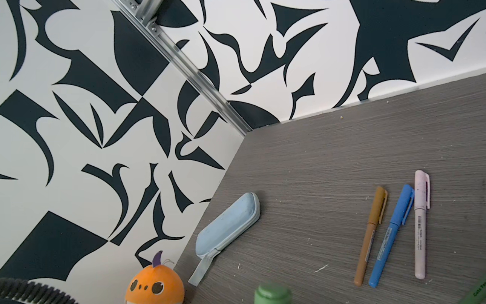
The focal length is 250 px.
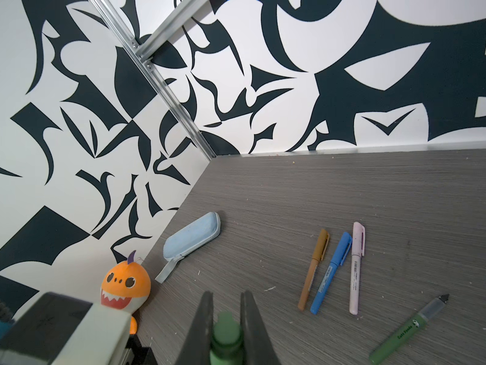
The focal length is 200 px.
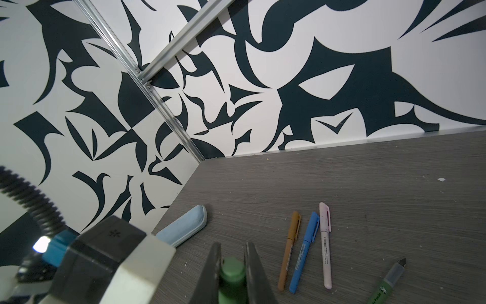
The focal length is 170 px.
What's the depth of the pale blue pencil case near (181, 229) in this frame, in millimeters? Roughly 459 mm.
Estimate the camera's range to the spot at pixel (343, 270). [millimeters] Roughly 251 mm.
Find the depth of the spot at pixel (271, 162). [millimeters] Roughly 507 mm.
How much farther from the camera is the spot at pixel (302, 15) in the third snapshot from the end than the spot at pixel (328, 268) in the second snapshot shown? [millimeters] 149 mm.
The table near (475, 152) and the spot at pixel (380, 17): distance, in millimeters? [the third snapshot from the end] Roughly 254 mm.
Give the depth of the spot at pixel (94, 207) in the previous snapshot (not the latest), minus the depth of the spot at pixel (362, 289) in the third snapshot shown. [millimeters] 346 mm.
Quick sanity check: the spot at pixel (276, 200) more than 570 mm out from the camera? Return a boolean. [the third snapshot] False
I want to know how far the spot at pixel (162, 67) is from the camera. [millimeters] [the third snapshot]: Roughly 562 mm.
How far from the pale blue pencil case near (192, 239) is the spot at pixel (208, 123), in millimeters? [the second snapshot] Roughly 399 mm.
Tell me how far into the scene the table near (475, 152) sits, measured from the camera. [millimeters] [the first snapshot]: Roughly 294 mm.
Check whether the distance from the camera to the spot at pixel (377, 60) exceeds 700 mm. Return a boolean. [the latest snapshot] False
